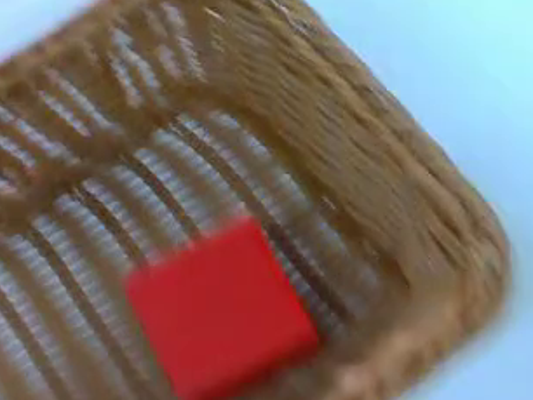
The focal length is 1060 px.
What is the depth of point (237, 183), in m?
0.514
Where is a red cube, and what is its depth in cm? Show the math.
Position in the image: (223, 317)
Endpoints: (186, 250), (256, 382)
Span in the image = sqrt((256 - 186)**2 + (382 - 250)**2) = 149 px
Real span ~ 6.2 cm
Depth = focal length * real span / span in the image = 1060 * 6.2 / 149 = 44.1 cm
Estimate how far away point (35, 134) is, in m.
0.484
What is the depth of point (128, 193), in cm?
51.6
